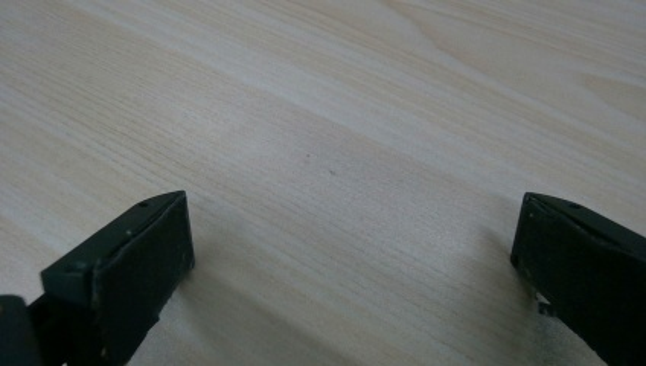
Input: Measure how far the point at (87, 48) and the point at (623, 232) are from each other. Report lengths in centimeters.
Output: About 18.5 centimeters.
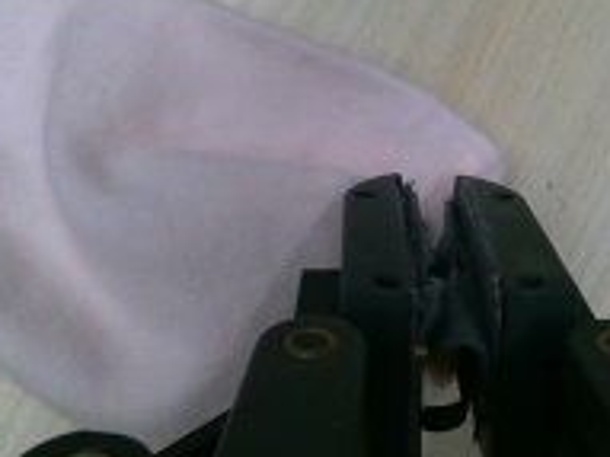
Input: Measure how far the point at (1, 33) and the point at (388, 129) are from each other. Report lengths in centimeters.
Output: About 7.1 centimeters.
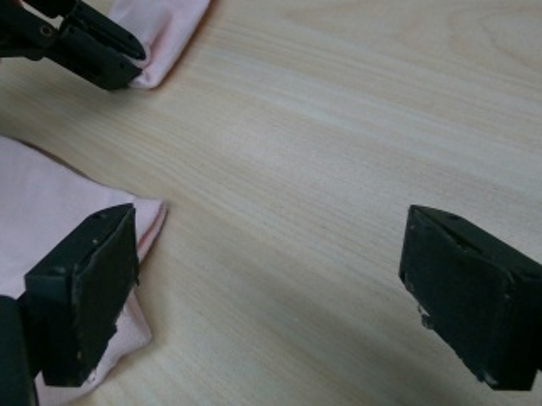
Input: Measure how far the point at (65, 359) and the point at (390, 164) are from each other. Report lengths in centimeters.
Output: About 12.3 centimeters.
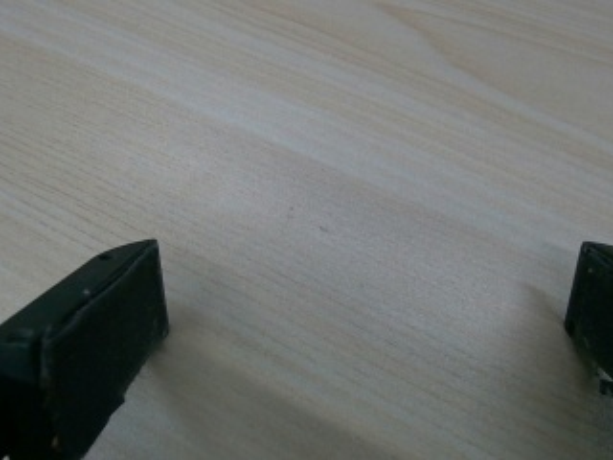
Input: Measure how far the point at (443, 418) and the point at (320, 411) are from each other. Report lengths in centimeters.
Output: About 2.7 centimeters.
